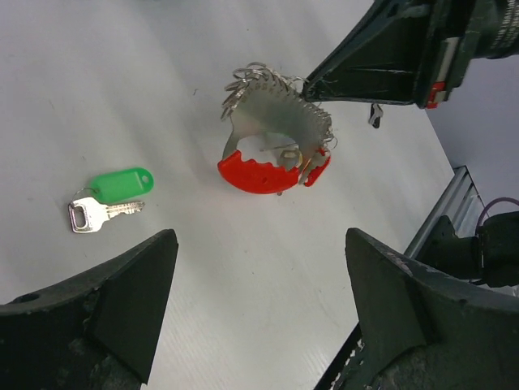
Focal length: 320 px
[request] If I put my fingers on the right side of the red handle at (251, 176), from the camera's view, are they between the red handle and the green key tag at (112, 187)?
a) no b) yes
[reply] a)
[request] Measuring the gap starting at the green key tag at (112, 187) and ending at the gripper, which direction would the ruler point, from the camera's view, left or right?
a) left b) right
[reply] b)
